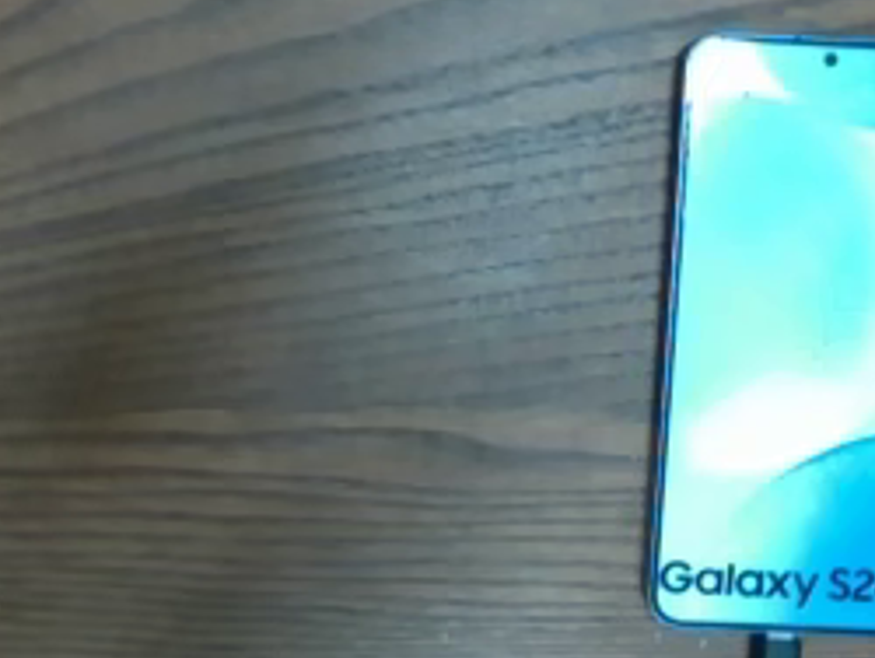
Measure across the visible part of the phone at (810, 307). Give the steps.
Actual size: about 15.6 cm
Edges: (789, 628), (829, 42)
Apparent size = sqrt((829 - 789)^2 + (628 - 42)^2) = 587 px
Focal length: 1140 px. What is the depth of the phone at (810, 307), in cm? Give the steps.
Distance from the camera = focal length * actual size / apparent size = 1140 * 15.6 / 587 = 30.3 cm
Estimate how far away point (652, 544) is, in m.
0.307
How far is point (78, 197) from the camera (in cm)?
30.4
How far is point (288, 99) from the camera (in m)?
0.302
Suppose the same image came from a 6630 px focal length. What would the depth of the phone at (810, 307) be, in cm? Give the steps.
Distance from the camera = focal length * actual size / apparent size = 6630 * 15.6 / 587 = 176.2 cm
